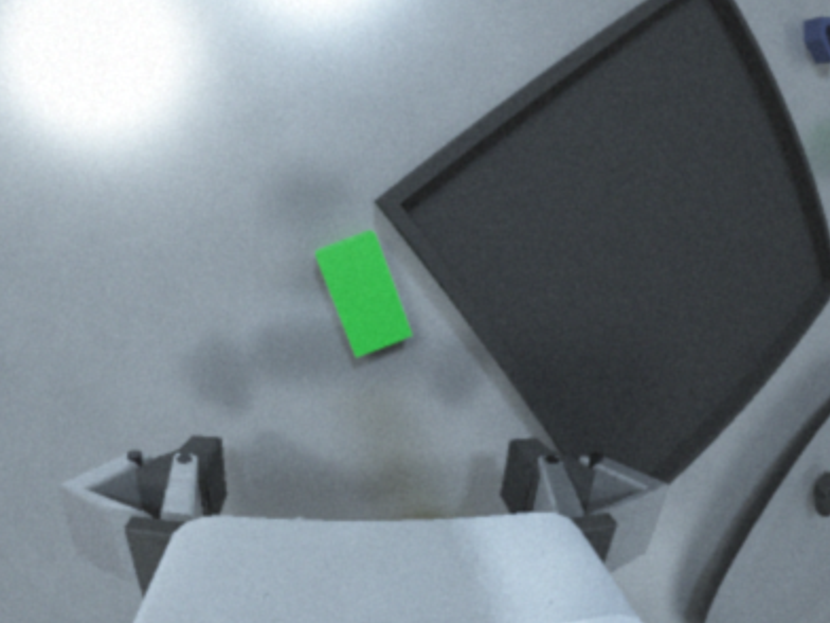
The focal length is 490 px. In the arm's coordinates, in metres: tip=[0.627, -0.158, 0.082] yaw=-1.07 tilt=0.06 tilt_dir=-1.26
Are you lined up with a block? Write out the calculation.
Block: at (363, 293)
Where the gripper would land: (357, 424)
Error right in the picture ≈ -0.001 m
Error up in the picture ≈ 0.053 m
Picture right, in the arm's axes = (cos(yaw), sin(yaw)) = (cos(-1.07), sin(-1.07)) = (0.480, -0.877)
Picture up, in the arm's axes = (-sin(yaw), cos(yaw)) = (0.877, 0.480)
Move = error right × picture right + error up × picture up = -0.001 × (0.480, -0.877) + 0.053 × (0.877, 0.480) = (0.046, 0.026) m
Target = tip + move = (0.627, -0.158) + (0.046, 0.026) = (0.673, -0.132) m
Distance to move = √(0.046² + 0.026²) = 0.053 m
Lined up (within 0.02 m)? 0.053 ≥ 0.02, so no
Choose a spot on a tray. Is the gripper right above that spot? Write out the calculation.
Tray: at (632, 232)
Where the gripper would land: (357, 424)
Error right in the picture ≈ 0.106 m
Error up in the picture ≈ 0.077 m
Picture right, in the arm's axes = (cos(yaw), sin(yaw)) = (cos(-1.07), sin(-1.07)) = (0.480, -0.877)
Picture up, in the arm's axes = (-sin(yaw), cos(yaw)) = (0.877, 0.480)
Move = error right × picture right + error up × picture up = 0.106 × (0.480, -0.877) + 0.077 × (0.877, 0.480) = (0.118, -0.056) m
Target = tip + move = (0.627, -0.158) + (0.118, -0.056) = (0.745, -0.214) m
Distance to move = √(0.118² + (-0.056)²) = 0.131 m
Lined up (within 0.02 m)? 0.131 ≥ 0.02, so no
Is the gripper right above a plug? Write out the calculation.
Plug: at (826, 494)
Where the gripper would land: (357, 424)
Error right in the picture ≈ 0.320 m
Error up in the picture ≈ -0.079 m
Picture right, in the arm's axes = (cos(yaw), sin(yaw)) = (cos(-1.07), sin(-1.07)) = (0.480, -0.877)
Picture up, in the arm's axes = (-sin(yaw), cos(yaw)) = (0.877, 0.480)
Move = error right × picture right + error up × picture up = 0.320 × (0.480, -0.877) + (-0.079) × (0.877, 0.480) = (0.084, -0.319) m
Target = tip + move = (0.627, -0.158) + (0.084, -0.319) = (0.711, -0.477) m
Distance to move = √(0.084² + (-0.319)²) = 0.330 m
Lined up (within 0.02 m)? 0.330 ≥ 0.02, so no
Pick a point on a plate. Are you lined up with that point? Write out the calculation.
Plate: at (807, 539)
Where the gripper would land: (357, 424)
Error right in the picture ≈ 0.359 m
Error up in the picture ≈ -0.140 m
Picture right, in the arm's axes = (cos(yaw), sin(yaw)) = (cos(-1.07), sin(-1.07)) = (0.480, -0.877)
Picture up, in the arm's axes = (-sin(yaw), cos(yaw)) = (0.877, 0.480)
Move = error right × picture right + error up × picture up = 0.359 × (0.480, -0.877) + (-0.140) × (0.877, 0.480) = (0.050, -0.382) m
Target = tip + move = (0.627, -0.158) + (0.050, -0.382) = (0.677, -0.540) m
Distance to move = √(0.050² + (-0.382)²) = 0.385 m
Lined up (within 0.02 m)? 0.385 ≥ 0.02, so no
